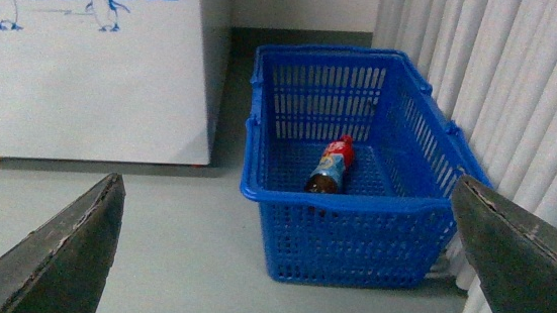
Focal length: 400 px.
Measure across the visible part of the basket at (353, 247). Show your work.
Physical size ≈ 32.4 cm
Edge pixels: (245, 158), (488, 178)
Size in the image = sqrt((488 - 245)^2 + (178 - 158)^2) = 244 px
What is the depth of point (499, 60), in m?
0.522
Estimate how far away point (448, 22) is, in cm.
66.9
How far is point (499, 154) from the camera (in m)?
0.520
